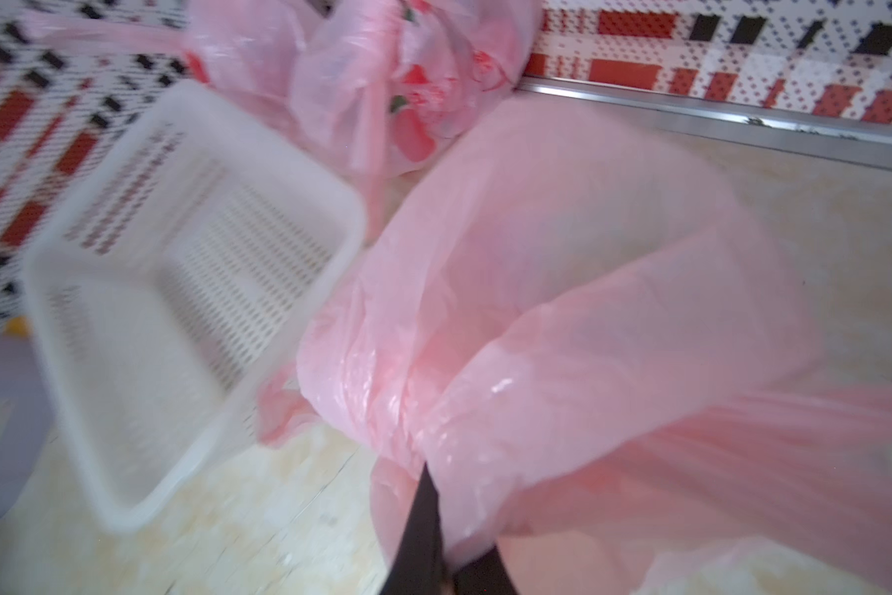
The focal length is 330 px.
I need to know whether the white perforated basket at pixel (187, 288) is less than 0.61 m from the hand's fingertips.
yep
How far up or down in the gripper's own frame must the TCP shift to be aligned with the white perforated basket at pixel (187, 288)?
0.082 m down
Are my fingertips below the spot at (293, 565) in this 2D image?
nope
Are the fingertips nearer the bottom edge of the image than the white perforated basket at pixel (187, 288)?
yep
